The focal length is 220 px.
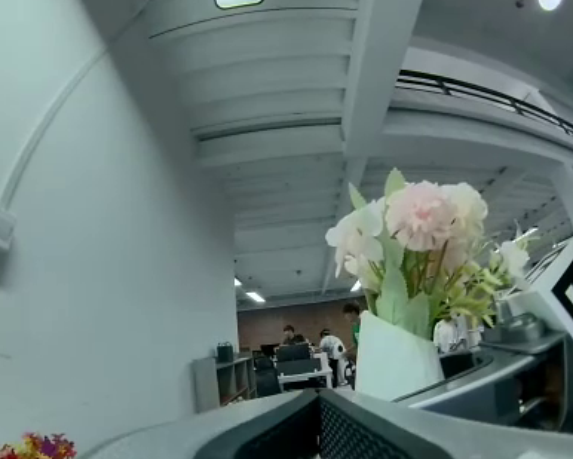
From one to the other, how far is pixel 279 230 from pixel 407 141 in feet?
6.415

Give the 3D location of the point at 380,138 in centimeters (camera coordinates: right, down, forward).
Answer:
(63.9, -66.7, 150.2)

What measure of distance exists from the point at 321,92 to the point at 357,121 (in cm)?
31.5

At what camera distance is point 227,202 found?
237.9 centimetres

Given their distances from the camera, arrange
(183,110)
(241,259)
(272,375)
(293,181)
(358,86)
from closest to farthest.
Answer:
(358,86) → (183,110) → (293,181) → (272,375) → (241,259)

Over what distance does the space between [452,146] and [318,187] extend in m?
1.301

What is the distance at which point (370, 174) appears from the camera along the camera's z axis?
86.77 inches

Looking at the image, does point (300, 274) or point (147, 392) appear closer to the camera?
point (147, 392)

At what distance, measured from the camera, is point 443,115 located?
1.534 m

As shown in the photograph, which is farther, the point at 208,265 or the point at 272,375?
the point at 272,375

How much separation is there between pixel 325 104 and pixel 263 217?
4.998 feet

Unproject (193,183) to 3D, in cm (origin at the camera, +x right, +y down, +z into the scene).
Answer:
(-65.7, -33.9, 161.1)

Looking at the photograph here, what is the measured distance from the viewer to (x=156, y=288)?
98.4 centimetres

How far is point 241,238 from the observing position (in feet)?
10.250

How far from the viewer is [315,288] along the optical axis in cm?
424.3

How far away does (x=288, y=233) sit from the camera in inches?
124.11

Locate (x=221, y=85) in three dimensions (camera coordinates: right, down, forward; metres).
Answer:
(-0.418, -0.912, 1.362)

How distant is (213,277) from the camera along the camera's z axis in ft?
5.527

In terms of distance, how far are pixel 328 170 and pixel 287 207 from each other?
0.693m

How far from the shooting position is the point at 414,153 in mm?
1616

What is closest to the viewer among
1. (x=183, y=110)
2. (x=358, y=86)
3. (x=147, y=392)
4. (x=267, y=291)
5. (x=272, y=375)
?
(x=147, y=392)

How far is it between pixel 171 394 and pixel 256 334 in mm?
3341

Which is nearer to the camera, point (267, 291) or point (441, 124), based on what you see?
point (441, 124)
